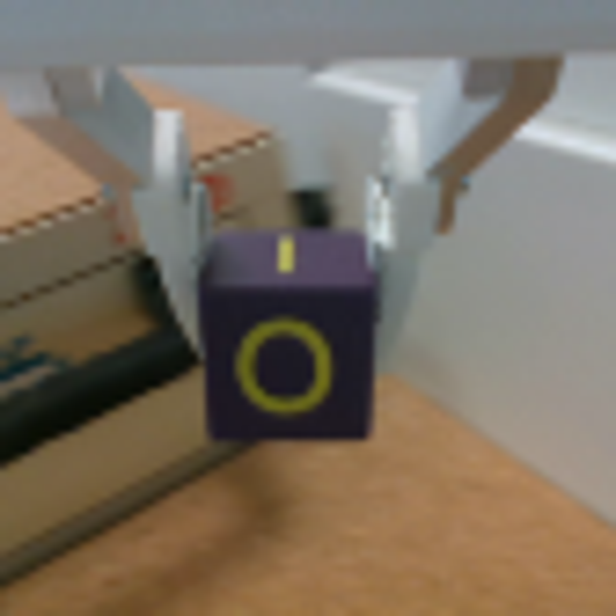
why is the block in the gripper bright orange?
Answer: It isn't orange, the block is dark purple.
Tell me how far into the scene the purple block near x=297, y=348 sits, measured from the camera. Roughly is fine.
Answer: 17 centimeters
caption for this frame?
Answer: A robot gripper holds a small marked block above a wooden surface, with boxes beside it.
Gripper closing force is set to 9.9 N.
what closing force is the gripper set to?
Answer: The gripper's closing force is set to 9.9 N.
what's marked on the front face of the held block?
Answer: A yellow ring, like a letter O or a zero.
